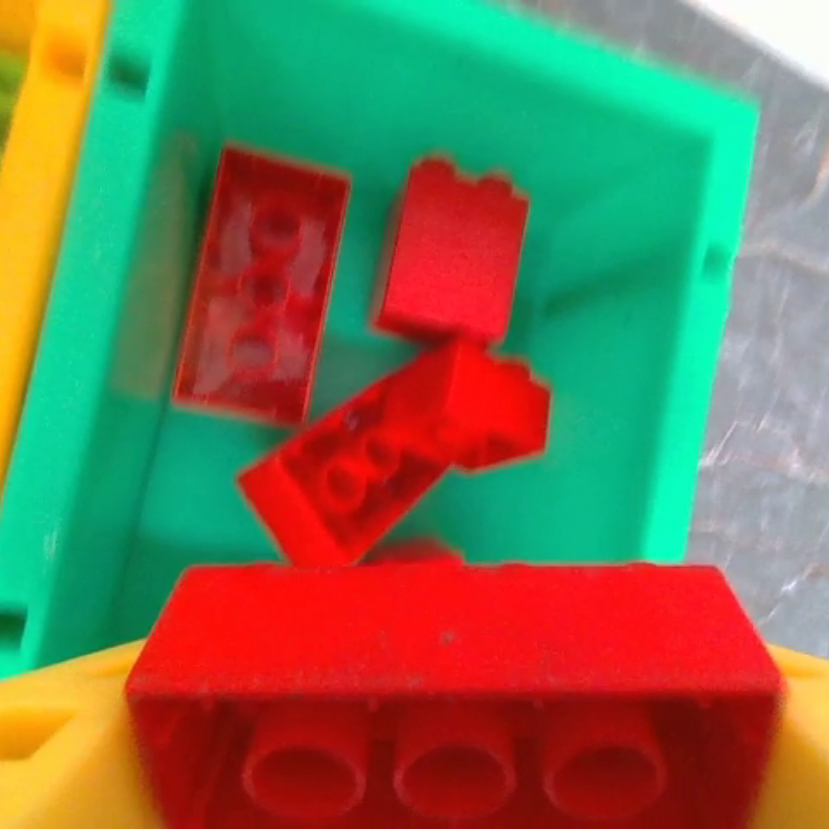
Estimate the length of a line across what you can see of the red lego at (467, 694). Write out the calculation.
Actual span ≈ 6.1 cm
Opposite edges: (126, 694), (781, 694)
Apparent span = 781 - 126 = 655 px
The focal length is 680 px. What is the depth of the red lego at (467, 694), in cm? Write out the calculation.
Depth = focal length * actual span / apparent span = 680 * 6.1 / 655 = 6.3 cm
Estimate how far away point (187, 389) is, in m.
0.168
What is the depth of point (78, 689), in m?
0.073
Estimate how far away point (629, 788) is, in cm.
6.7
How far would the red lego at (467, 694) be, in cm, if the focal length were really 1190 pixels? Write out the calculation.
Depth = focal length * actual span / apparent span = 1190 * 6.1 / 655 = 11.1 cm
